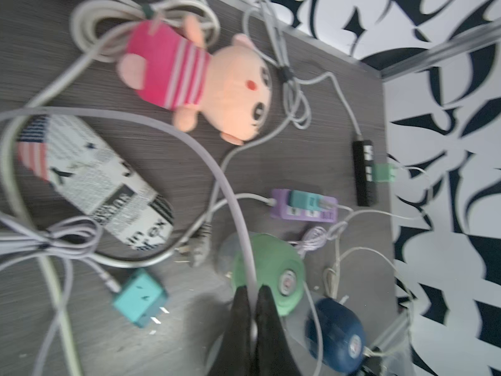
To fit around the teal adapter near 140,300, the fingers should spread 50 millimetres.
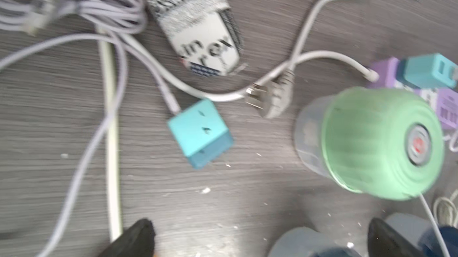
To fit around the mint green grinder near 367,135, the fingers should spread 74 millimetres.
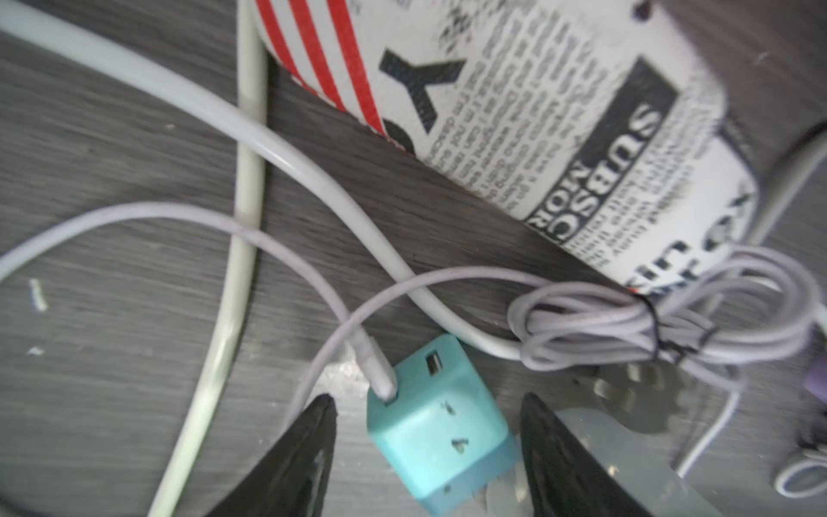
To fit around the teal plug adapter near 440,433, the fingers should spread 37 millimetres.
